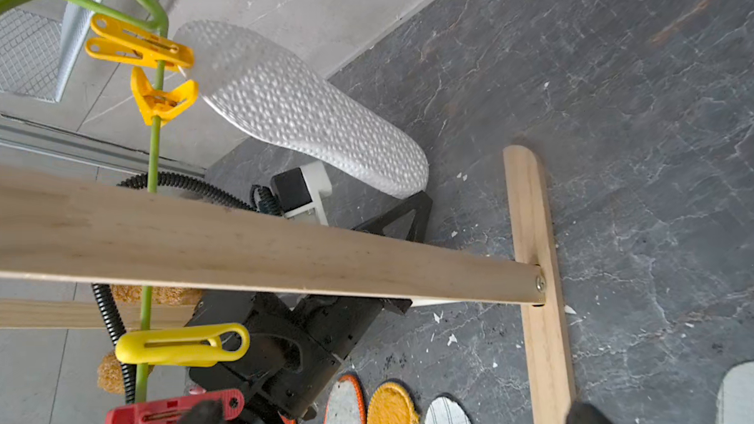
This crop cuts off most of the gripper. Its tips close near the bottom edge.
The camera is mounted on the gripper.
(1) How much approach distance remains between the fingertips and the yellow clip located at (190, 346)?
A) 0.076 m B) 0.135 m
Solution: A
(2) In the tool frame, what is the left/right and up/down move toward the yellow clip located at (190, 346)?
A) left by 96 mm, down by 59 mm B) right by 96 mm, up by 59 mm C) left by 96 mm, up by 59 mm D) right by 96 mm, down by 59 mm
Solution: A
